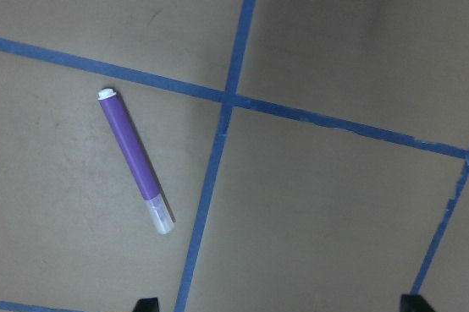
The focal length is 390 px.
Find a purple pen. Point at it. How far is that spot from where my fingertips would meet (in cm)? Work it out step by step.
Where the fingertips would meet: at (277, 304), depth ≈ 16.0 cm
Purple pen: at (112, 105), depth ≈ 31.4 cm
Ahead = object depth - fingertip depth = 31.4 - 16.0 = 15.4 cm
Right of the fingertips ≈ -12.0 cm
Down from the fingertips ≈ -10.4 cm
Total distance = sqrt(ahead^2 + right^2 + down^2) = sqrt(15.4^2 + (-12.0)^2 + (-10.4)^2) = 22.1 cm
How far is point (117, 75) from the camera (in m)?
0.32
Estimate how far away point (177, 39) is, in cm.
31.3
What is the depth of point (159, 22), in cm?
30.7
